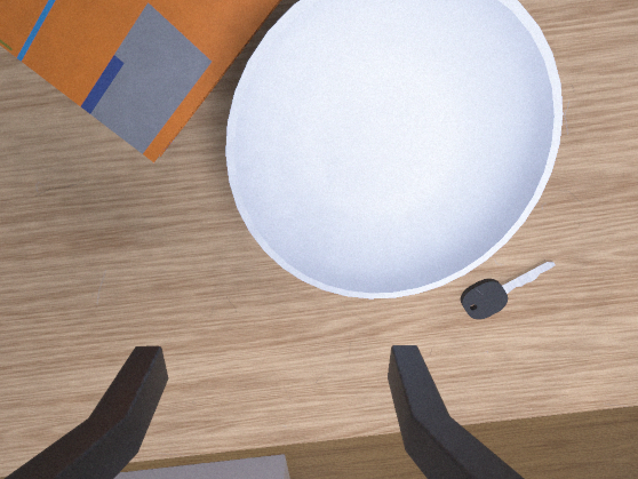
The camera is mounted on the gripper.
[request] The point at (326,132) closer than 30 cm to the lens?
Options: Yes | No
[reply] Yes
[request] Please compare the bowl at (393,130) and the key at (496,293) and say which is nearer to the camera.
Options: the key | the bowl
[reply] the bowl
[request] Where along the depth axis is the point at (198,71), counting from the camera?
Options: 68 cm | 32 cm | 15 cm
[reply] 15 cm
[request] In terms of distance to the camera, which is greater: the point at (294,158) or the point at (102,327)?
Options: the point at (102,327) | the point at (294,158)
[reply] the point at (102,327)
[request] Along the viewing direction, how far away is the point at (317,289)?
Options: 33 cm | 21 cm | 53 cm
[reply] 21 cm
[request] Not the pixel distance, the real one: how far is the point at (198,71) from the key at (496,293)?
Options: 18 cm | 83 cm | 39 cm | 8 cm
[reply] 18 cm
[request] how far is it the point at (317,289) to the bowl at (393,130)
Options: 18 cm | 9 cm | 36 cm | 74 cm
[reply] 9 cm
[request] how far away is the point at (81,255) from the camera in this shot
Options: 41 cm | 19 cm
[reply] 19 cm
